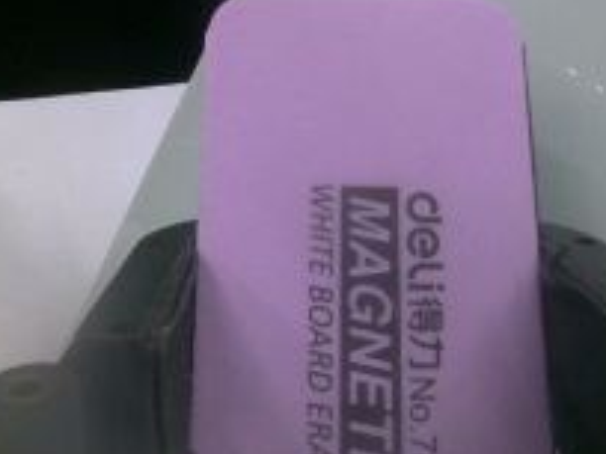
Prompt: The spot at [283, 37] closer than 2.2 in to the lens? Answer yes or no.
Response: no

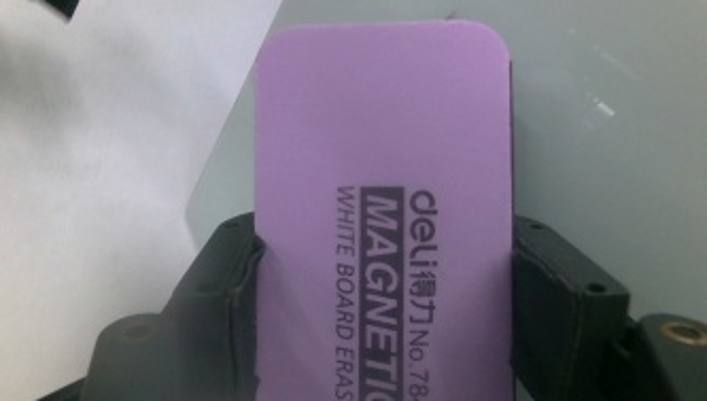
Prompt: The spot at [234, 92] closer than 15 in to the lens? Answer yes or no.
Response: yes

